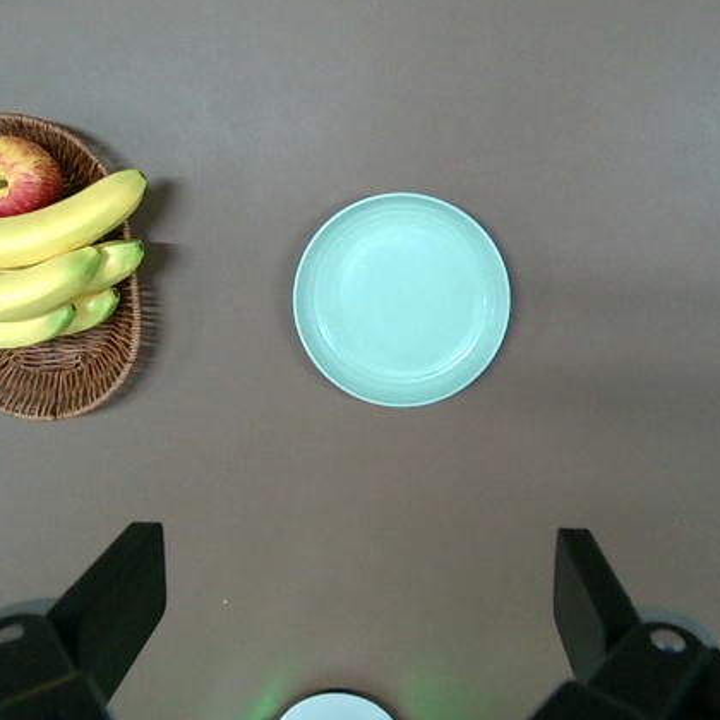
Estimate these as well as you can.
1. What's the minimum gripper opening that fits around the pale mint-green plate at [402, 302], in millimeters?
200 mm
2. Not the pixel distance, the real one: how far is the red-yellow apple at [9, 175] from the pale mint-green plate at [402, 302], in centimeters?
35.0 cm
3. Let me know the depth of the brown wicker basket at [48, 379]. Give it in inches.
25.2 in
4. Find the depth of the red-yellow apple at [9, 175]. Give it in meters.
0.544 m
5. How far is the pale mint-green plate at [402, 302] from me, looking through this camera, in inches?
24.8 in
